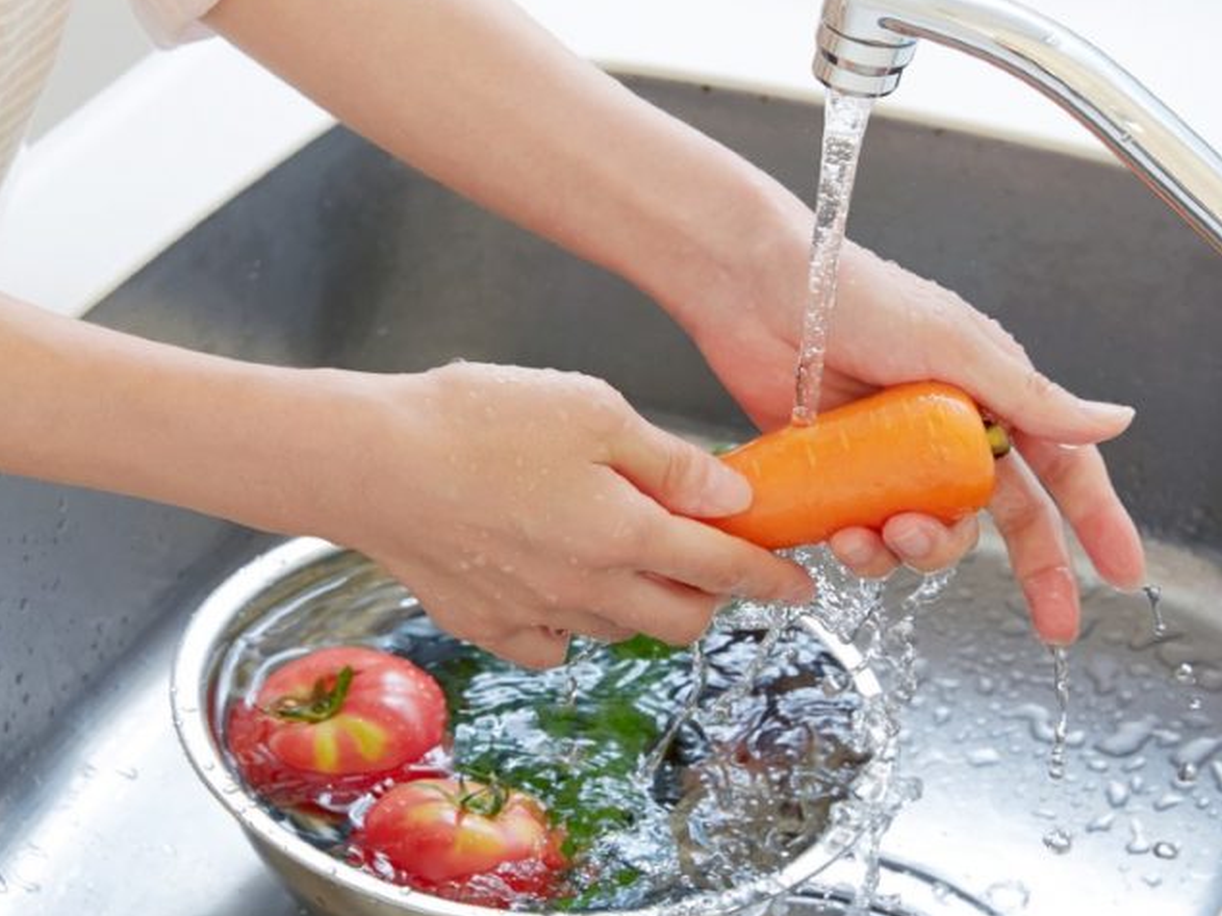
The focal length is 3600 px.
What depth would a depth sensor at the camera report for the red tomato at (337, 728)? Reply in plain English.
The distance from the camera to the red tomato at (337, 728) is 117.7 centimeters.

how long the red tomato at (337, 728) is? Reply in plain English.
The object referred to as the red tomato at (337, 728) is roughly 7.3 centimeters long.

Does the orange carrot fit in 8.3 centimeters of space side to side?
yes

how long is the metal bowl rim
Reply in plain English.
In the real world, the longest dimension of the metal bowl rim is about 21.3 centimeters.

